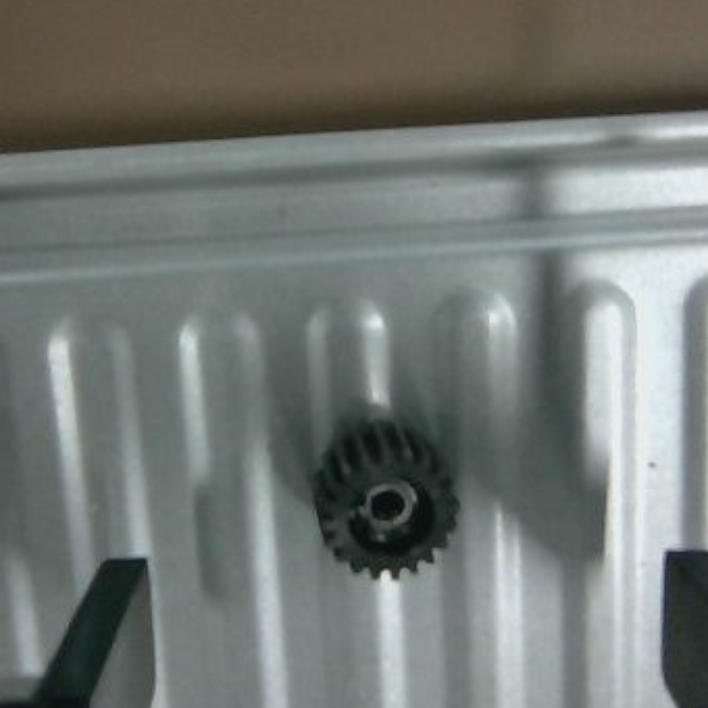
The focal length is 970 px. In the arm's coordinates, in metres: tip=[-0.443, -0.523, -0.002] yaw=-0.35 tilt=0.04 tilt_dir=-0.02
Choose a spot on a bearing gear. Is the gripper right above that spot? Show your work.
Bearing gear: pixel (384, 507)
Going straight down, the gripper lands at: (399, 574)
Error right in the image ~ -0.003 m
Error up in the image ~ 0.015 m
Image right, in the arm's axes = (cos(yaw), sin(yaw)) = (cos(-0.35), sin(-0.35)) = (0.939, -0.343)
Image up, in the arm's axes = (-sin(yaw), cos(yaw)) = (0.343, 0.939)
Move = error right * image right + error up * image up = -0.003 * (0.939, -0.343) + 0.015 * (0.343, 0.939) = (0.002, 0.015) m
New position = tip + move = (-0.443, -0.523) + (0.002, 0.015) = (-0.441, -0.508) m
Distance to move = sqrt(0.002**2 + 0.015**2) = 0.015 m
Lined up (within 0.02 m)? 0.015 < 0.02, so yes
